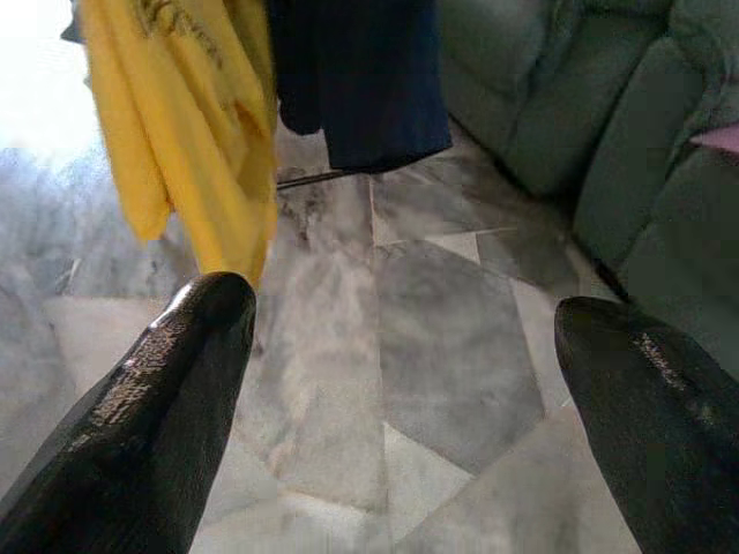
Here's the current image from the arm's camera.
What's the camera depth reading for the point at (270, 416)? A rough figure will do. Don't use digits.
eighty-one centimetres
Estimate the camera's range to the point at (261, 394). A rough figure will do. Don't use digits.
eighty-three centimetres
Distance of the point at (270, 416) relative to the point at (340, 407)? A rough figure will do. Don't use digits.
twelve centimetres
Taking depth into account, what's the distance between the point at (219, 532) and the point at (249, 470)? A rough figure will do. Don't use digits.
ten centimetres
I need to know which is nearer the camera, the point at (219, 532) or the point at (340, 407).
the point at (219, 532)
